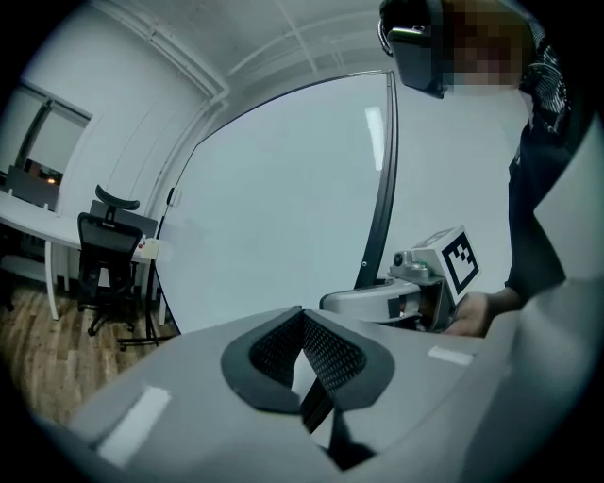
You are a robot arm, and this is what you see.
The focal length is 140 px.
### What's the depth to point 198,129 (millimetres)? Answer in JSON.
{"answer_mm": 1525}

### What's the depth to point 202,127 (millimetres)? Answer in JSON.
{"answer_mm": 1551}

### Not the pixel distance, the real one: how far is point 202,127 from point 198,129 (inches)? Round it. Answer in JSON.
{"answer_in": 3}

